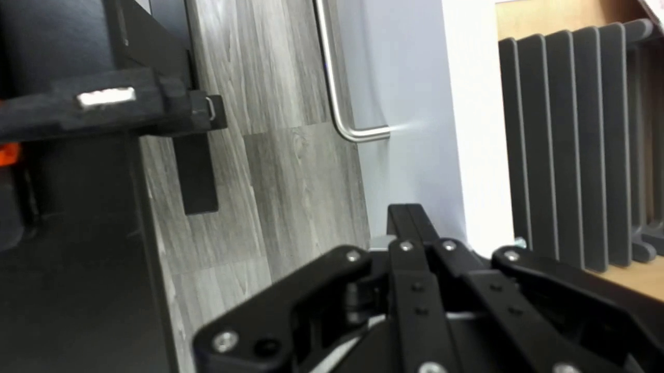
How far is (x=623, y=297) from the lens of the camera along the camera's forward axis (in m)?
0.100

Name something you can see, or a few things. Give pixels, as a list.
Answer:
- metal bar handle [332,87]

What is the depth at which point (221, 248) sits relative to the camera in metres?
0.907

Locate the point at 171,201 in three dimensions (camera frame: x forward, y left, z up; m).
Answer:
(0.873, 0.375, -0.032)

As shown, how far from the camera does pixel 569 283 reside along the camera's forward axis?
10.6 centimetres

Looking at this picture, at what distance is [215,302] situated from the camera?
0.922 meters

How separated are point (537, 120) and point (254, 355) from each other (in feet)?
0.732

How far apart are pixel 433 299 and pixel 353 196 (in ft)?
2.803

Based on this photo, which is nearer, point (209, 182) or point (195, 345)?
point (195, 345)

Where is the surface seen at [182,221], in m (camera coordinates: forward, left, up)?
(0.884, 0.354, -0.079)

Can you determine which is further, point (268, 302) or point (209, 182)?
point (209, 182)

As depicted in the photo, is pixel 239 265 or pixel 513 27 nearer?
pixel 513 27

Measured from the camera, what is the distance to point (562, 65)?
0.767 feet

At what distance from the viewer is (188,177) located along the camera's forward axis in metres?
0.870

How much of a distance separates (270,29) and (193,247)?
536 millimetres

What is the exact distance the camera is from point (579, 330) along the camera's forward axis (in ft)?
0.339

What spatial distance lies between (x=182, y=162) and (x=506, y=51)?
774 millimetres

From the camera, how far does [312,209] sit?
932mm
